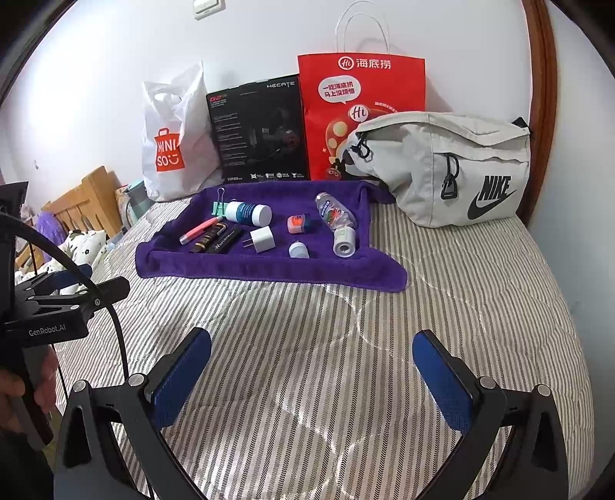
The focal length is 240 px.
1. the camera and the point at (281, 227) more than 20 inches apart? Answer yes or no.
No
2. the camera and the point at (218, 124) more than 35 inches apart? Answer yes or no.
No
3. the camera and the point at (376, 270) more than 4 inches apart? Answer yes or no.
Yes
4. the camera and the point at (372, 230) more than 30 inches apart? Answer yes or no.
No
